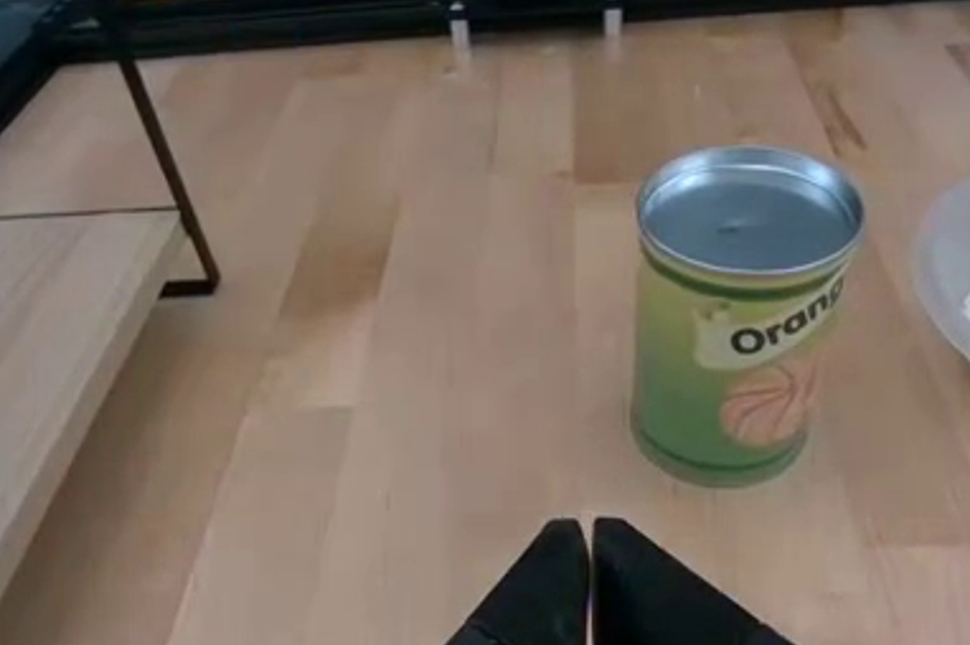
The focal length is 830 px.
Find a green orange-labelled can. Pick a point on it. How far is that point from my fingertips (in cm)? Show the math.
Where the fingertips would meet: pixel (581, 551), depth ≈ 11.0 cm
Green orange-labelled can: pixel (750, 321), depth ≈ 24.5 cm
Ahead = object depth − fingertip depth = 24.5 − 11.0 = 13.5 cm
Right of the fingertips ≈ 6.3 cm
Down from the fingertips ≈ -4.5 cm
Distance = √(ahead² + right² + down²) = √(13.5² + 6.3² + (-4.5)²) = 15.6 cm
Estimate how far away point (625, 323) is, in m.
0.366
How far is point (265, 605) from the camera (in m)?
0.282
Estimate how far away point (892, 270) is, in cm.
37.4
